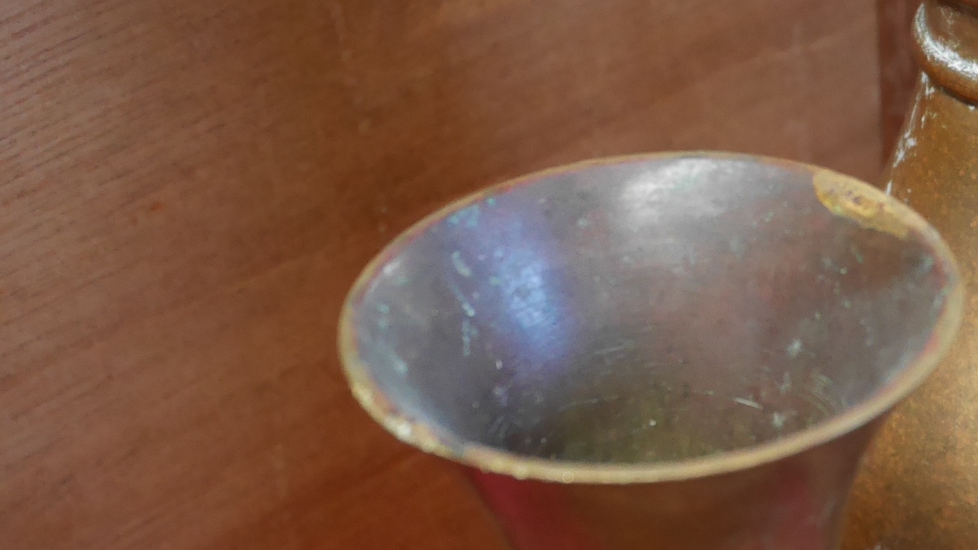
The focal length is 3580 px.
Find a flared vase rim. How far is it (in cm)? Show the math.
Position in the image: (697, 463)
Opposite edges: (348, 377), (961, 291)
Size in pixels = √((961 − 348)² + (377 − 291)²) = 619 px
Actual size ≈ 7.4 cm
Depth = focal length × actual size ÷ size in pixels = 3580 × 7.4 ÷ 619 = 42.8 cm
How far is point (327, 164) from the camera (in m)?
0.609
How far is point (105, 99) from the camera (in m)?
0.570
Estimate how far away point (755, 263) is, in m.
0.471
